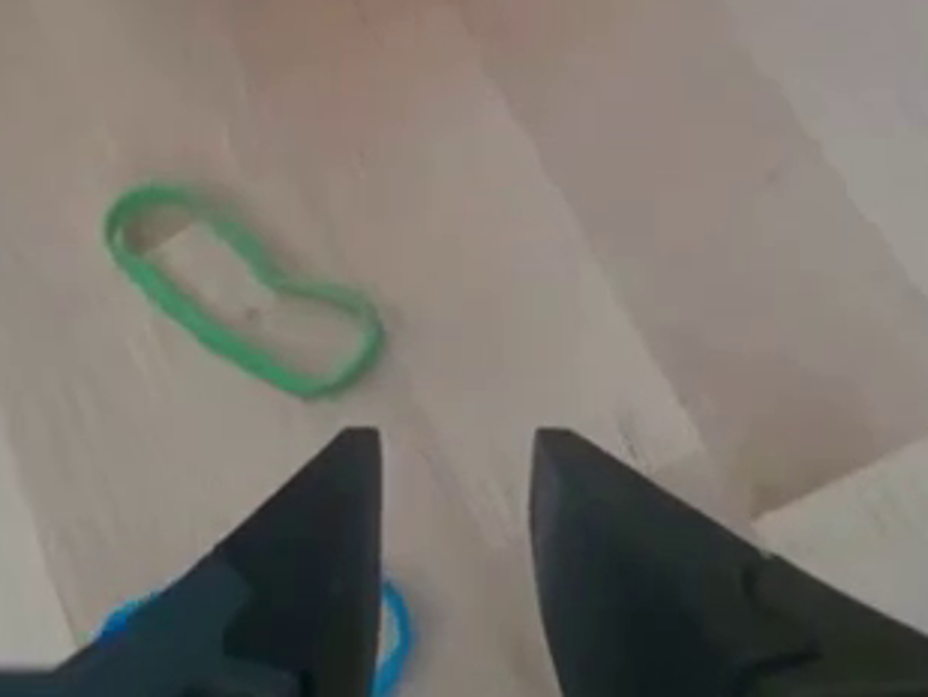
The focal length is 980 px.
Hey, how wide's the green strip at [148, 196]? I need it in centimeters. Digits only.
2.6
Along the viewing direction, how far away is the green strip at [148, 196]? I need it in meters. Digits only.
0.239
